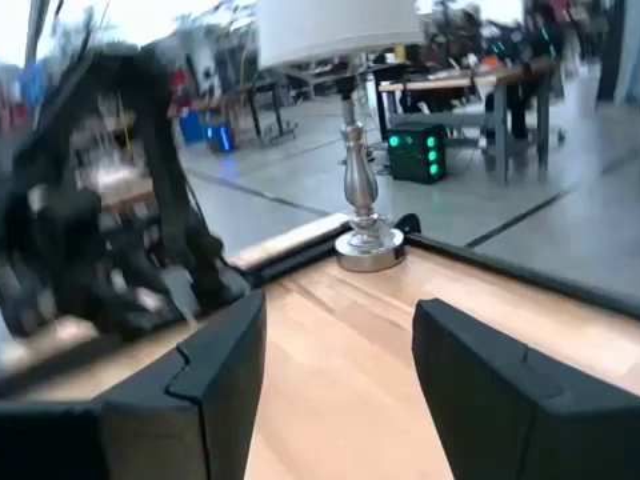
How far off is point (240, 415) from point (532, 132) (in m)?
4.147

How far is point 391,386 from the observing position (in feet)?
1.662

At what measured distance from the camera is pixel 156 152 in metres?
0.639

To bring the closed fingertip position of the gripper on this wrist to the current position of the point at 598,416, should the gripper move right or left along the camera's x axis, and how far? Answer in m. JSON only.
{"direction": "right", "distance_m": 0.025}

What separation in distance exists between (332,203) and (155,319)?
3.008 meters

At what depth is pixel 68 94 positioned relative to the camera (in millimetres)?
490

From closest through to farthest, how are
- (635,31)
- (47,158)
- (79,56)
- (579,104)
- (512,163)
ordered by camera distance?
(47,158), (79,56), (512,163), (635,31), (579,104)

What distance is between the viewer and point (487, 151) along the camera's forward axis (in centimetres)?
385.8

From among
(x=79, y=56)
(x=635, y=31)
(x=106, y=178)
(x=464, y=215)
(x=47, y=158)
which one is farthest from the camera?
(x=635, y=31)

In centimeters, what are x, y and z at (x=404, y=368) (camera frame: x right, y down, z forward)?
(10.2, 15.6, 53.1)

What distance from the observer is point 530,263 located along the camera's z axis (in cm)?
233.5

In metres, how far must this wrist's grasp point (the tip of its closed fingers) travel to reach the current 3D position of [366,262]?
0.660

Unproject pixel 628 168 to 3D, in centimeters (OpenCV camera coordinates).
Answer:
(228.7, -52.9, 328.3)

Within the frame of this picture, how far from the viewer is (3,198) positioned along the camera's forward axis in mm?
422

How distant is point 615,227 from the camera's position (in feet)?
8.285

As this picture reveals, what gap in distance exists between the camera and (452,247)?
77.3 cm

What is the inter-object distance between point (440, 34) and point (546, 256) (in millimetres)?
2316

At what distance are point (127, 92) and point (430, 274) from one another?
54.3 cm

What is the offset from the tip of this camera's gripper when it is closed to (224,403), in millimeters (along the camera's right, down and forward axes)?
(-21, 8, -42)

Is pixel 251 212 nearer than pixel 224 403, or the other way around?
pixel 224 403

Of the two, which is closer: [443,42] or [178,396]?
[178,396]

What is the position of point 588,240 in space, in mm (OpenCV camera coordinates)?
(1481, 3, 2441)

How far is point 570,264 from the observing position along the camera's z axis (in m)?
2.251

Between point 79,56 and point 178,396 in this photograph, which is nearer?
point 178,396

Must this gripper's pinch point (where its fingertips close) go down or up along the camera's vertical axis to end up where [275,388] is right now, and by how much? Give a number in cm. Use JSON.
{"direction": "down", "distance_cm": 16.7}

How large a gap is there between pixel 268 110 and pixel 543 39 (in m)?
3.871

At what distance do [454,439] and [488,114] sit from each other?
3.718 meters
